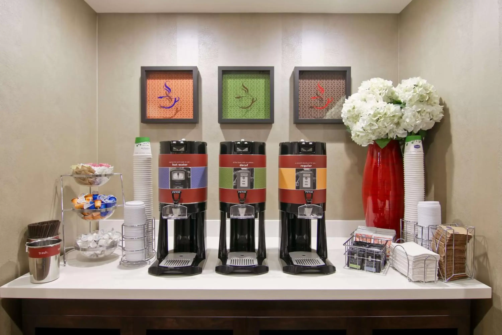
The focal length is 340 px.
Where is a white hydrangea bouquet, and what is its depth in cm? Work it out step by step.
Pixel: (390, 111)
Opposite edges: (342, 119), (438, 101)
Apparent size = sqrt((438 - 342)^2 + (119 - 101)^2) = 98 px
True size ≈ 42.6 cm
Distance = focal length * true size / apparent size = 340 * 42.6 / 98 = 147.8 cm
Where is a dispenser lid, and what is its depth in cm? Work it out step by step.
Pixel: (182, 147)
Opposite edges: (159, 146), (207, 147)
Apparent size = sqrt((207 - 159)^2 + (147 - 146)^2) = 48 px
True size ≈ 18.6 cm
Distance = focal length * true size / apparent size = 340 * 18.6 / 48 = 131.8 cm
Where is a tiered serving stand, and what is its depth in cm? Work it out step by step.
Pixel: (91, 211)
Opposite edges: (66, 264), (100, 174)
Apparent size = sqrt((100 - 66)^2 + (264 - 174)^2) = 96 px
True size ≈ 41.1 cm
Distance = focal length * true size / apparent size = 340 * 41.1 / 96 = 145.6 cm
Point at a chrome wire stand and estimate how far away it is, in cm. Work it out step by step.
Pixel: (91, 221)
Opposite edges: (63, 264), (108, 173)
Apparent size = sqrt((108 - 63)^2 + (264 - 173)^2) = 102 px
True size ≈ 45.0 cm
Distance = focal length * true size / apparent size = 340 * 45.0 / 102 = 150.0 cm
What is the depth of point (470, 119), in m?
1.28
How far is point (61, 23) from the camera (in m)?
1.50
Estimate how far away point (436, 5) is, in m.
1.48
